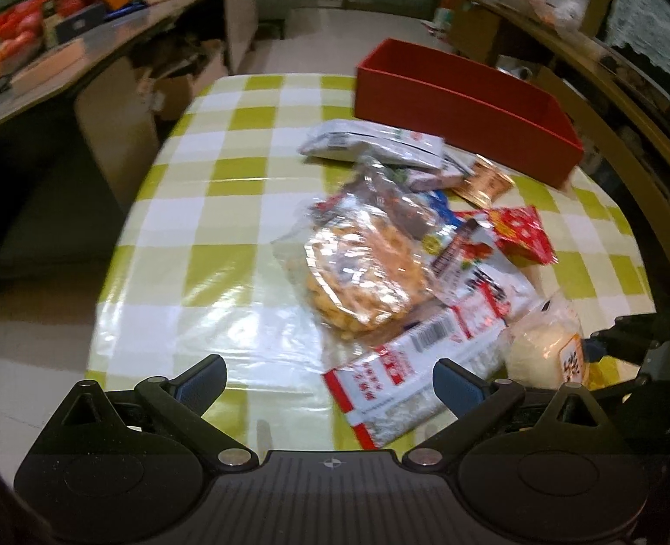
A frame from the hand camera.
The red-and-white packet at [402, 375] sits 19 cm from the camera.
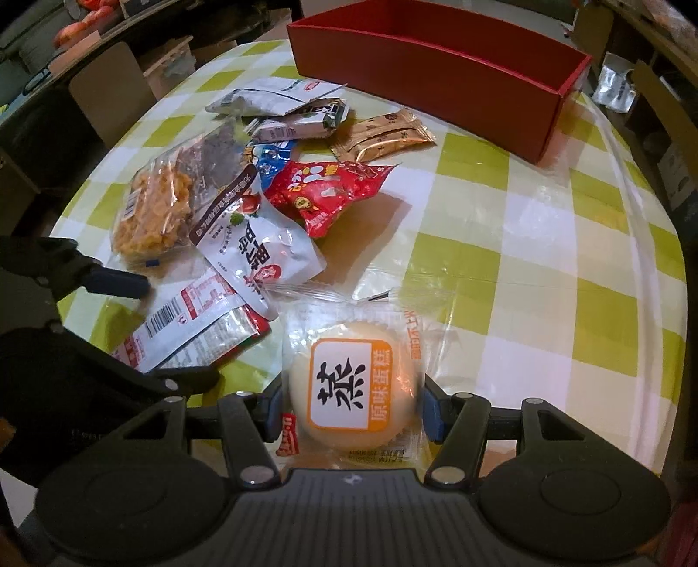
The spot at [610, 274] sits 17 cm from the camera.
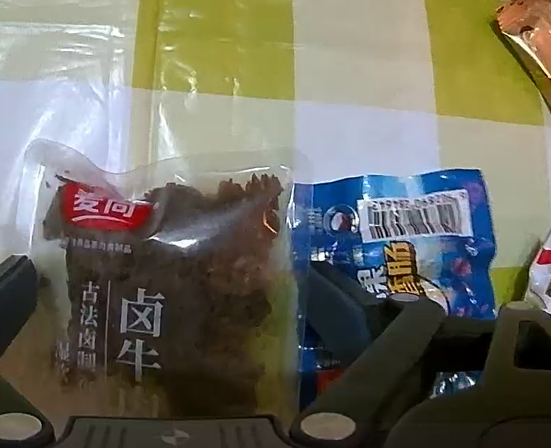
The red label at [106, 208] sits 14 cm from the camera.
